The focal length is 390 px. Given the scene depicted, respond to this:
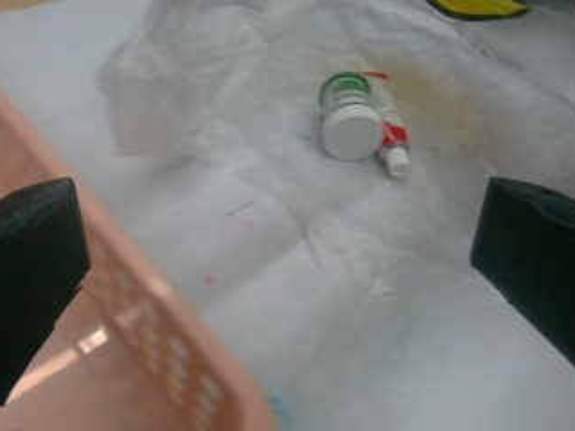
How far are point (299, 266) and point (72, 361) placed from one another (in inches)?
4.78

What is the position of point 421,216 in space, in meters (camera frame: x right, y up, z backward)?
(0.088, -0.001, -0.266)

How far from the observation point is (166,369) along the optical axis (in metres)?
0.14

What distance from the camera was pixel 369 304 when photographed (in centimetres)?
21.6

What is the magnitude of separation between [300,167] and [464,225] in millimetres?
116

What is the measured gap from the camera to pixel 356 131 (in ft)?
0.88

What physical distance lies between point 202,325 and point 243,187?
15.2cm

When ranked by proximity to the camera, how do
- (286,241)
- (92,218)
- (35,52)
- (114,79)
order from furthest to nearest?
(35,52)
(286,241)
(114,79)
(92,218)

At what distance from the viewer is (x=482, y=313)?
0.750ft

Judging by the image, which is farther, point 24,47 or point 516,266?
point 24,47

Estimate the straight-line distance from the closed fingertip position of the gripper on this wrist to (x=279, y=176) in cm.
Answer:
15.5

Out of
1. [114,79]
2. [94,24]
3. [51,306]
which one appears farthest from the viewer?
[94,24]

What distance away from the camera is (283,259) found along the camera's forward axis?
0.730 feet

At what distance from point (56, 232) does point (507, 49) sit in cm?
50.2

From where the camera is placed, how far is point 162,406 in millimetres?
162

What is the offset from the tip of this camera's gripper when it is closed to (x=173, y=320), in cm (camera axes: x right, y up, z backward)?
(-2.9, -3.4, 0.0)

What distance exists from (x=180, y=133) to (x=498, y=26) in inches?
18.01

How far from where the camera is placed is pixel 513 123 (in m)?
0.36

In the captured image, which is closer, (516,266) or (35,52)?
(516,266)

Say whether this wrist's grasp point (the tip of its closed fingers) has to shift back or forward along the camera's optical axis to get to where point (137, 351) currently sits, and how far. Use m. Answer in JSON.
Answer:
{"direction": "forward", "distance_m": 0.050}

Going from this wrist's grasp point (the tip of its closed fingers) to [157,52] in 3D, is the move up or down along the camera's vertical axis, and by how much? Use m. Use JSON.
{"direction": "up", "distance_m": 0.061}

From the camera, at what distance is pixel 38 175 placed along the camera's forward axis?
0.14m

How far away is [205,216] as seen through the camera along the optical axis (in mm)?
230

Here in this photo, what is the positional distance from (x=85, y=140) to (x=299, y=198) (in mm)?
145

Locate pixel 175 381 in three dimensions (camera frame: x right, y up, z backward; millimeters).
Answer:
(-40, -60, -137)

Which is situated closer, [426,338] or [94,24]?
[426,338]

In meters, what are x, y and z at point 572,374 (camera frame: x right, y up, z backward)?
(0.151, -0.085, -0.217)
